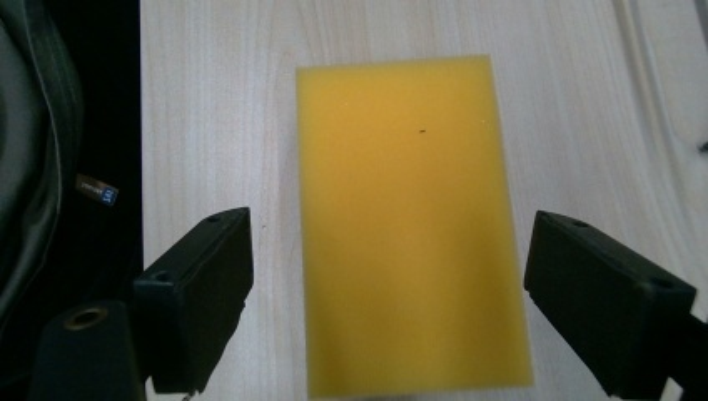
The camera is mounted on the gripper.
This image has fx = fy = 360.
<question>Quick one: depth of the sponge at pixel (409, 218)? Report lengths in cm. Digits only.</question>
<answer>11.8</answer>
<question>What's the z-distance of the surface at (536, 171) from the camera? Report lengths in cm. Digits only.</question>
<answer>15.4</answer>
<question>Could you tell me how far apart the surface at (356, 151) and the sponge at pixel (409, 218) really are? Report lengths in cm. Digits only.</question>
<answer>2.9</answer>
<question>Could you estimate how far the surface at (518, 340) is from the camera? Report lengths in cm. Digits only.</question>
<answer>11.2</answer>
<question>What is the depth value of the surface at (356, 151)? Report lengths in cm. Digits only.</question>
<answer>12.3</answer>
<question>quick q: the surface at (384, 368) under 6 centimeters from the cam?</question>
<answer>No.</answer>
